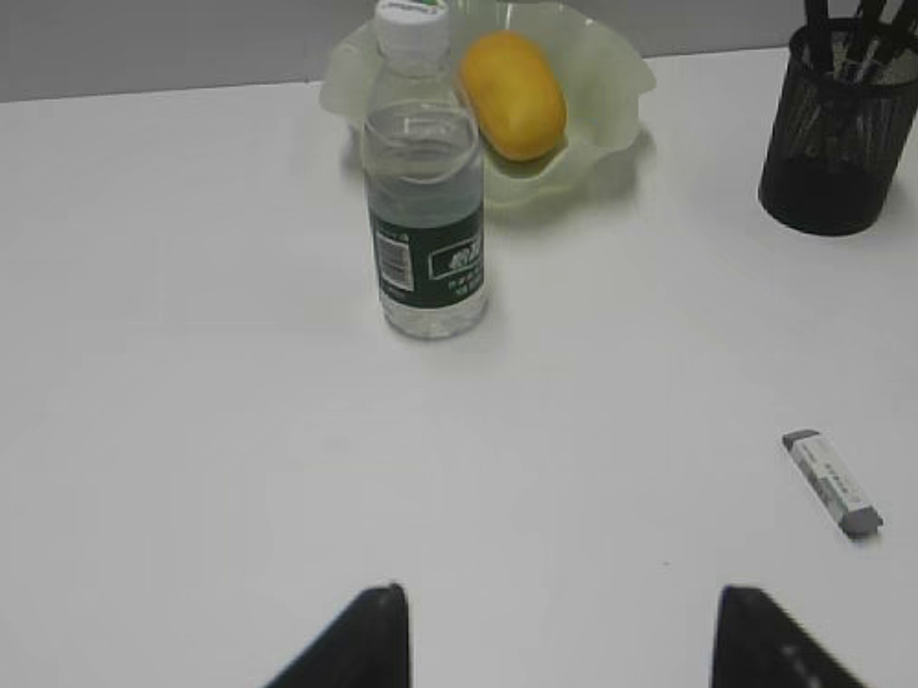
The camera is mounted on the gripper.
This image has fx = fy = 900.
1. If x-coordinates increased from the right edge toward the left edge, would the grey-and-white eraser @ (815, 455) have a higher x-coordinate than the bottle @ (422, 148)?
No
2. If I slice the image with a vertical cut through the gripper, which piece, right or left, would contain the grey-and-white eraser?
Right
